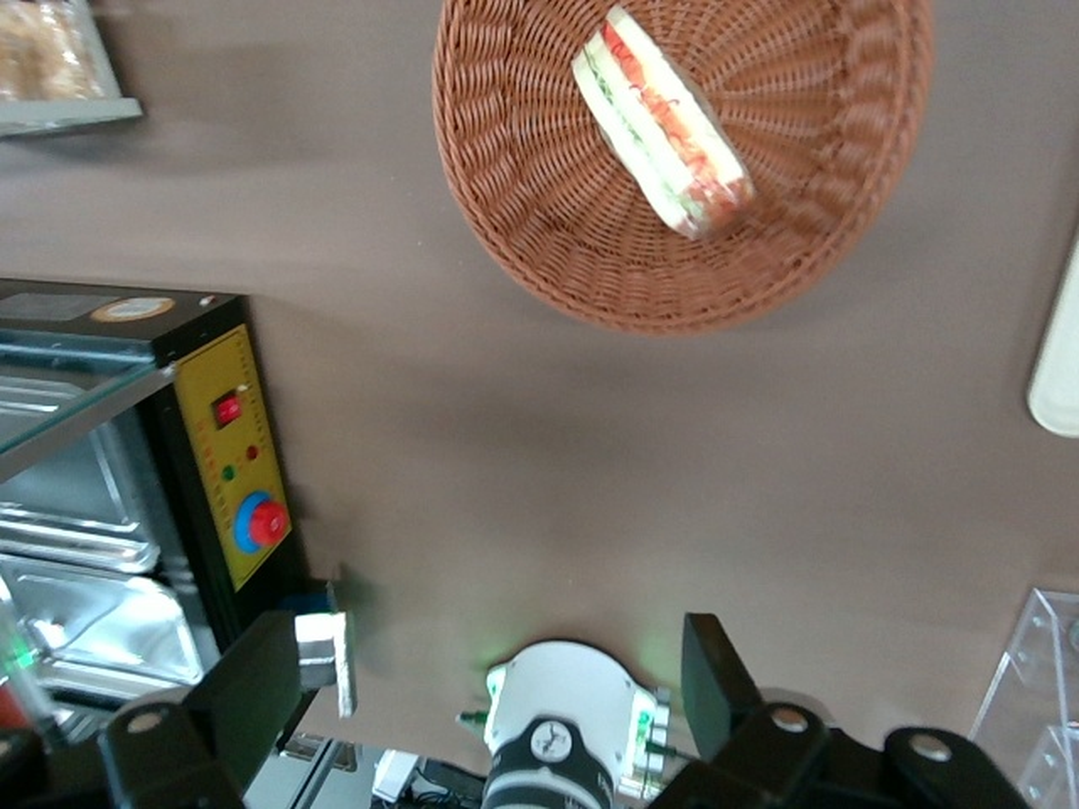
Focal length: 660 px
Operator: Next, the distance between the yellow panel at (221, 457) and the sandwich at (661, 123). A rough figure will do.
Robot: 0.44 m or so.
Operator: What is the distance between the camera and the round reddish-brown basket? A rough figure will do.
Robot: Maybe 0.48 m.
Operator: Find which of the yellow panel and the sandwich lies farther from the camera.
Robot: The yellow panel sits farther back.
